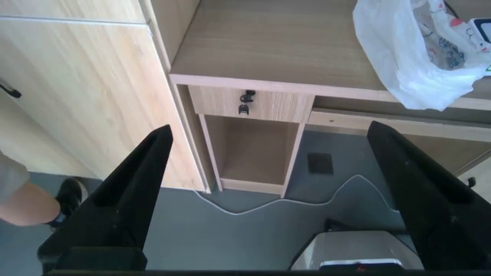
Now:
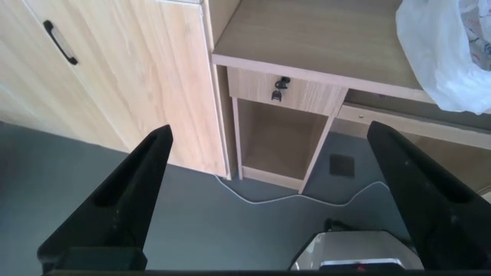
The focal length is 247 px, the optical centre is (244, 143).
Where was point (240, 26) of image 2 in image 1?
[197, 40]
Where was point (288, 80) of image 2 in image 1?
[253, 92]
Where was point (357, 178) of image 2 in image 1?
[337, 174]
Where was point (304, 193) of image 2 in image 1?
[286, 197]
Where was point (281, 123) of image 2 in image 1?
[255, 129]
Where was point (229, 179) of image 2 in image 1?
[209, 192]
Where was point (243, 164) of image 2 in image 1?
[221, 177]
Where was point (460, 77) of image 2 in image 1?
[421, 77]
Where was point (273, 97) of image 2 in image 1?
[240, 111]
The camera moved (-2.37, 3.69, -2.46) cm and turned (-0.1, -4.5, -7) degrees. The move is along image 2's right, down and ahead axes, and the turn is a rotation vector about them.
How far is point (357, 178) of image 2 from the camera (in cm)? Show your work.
In image 1: (337, 174)
Lens distortion: small
Corrected for the turn = (337, 174) rotated by (0.1, 4.5, 7) degrees = (355, 187)
Shift in y = 187 - 178 = 9 px, too small to triangulate
Estimated depth ≈ 105.9 cm
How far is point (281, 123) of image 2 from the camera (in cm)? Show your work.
In image 1: (255, 129)
Lens distortion: small
Corrected for the turn = (255, 129) rotated by (0.1, 4.5, 7) degrees = (276, 131)
Shift in y = 131 - 123 = 8 px, too small to triangulate
Estimated depth ≈ 108.0 cm
